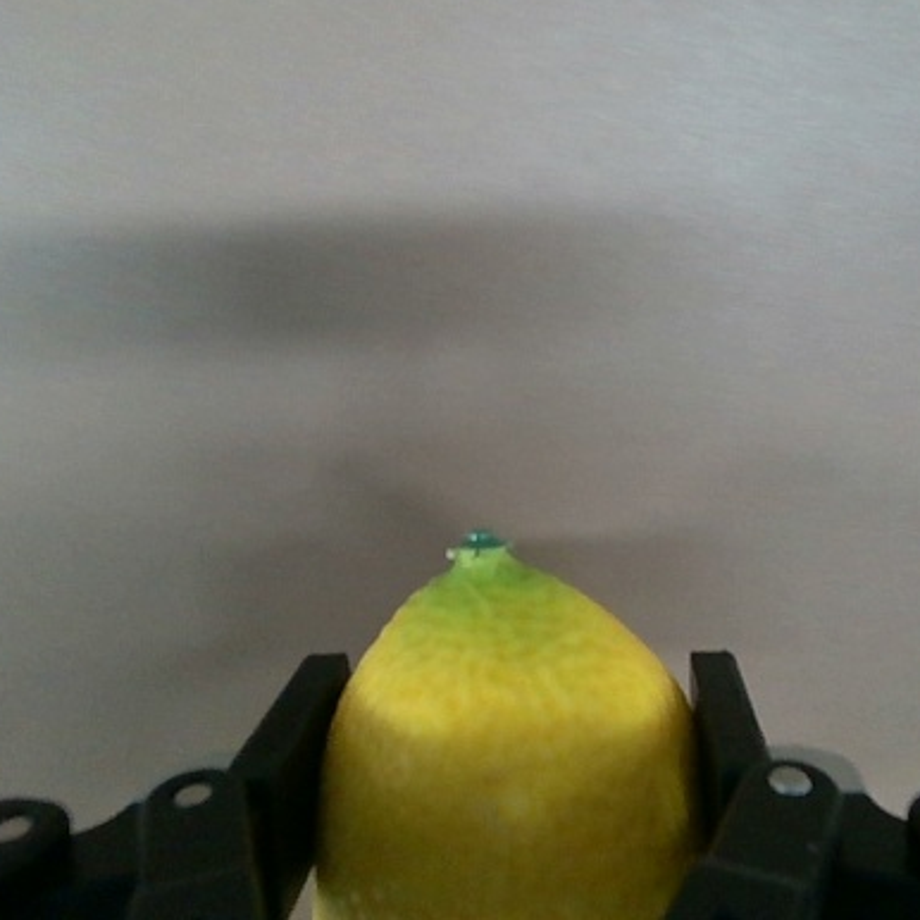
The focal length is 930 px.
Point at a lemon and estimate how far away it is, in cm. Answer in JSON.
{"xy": [508, 775], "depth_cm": 11.4}
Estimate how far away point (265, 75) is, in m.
0.205
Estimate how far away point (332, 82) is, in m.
0.205
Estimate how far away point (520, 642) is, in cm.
13.0
